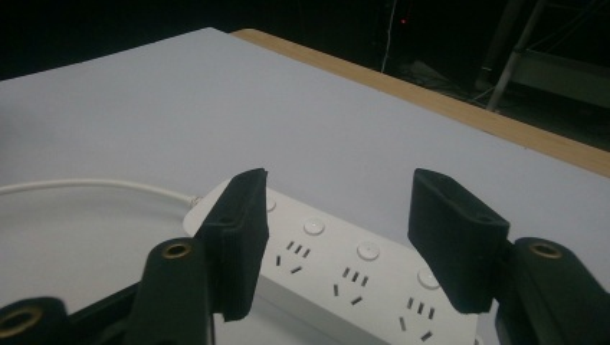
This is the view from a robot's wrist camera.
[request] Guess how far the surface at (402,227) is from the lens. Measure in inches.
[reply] It's 10.6 inches away.
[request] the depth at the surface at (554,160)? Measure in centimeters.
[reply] About 34.6 centimeters.
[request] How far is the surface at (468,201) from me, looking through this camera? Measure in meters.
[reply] It's roughly 0.079 meters from the lens.
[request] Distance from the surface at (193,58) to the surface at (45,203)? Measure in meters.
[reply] approx 0.335 meters
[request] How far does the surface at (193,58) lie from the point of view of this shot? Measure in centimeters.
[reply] Estimated at 52.4 centimeters.
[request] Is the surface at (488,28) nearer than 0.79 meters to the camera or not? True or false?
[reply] False.
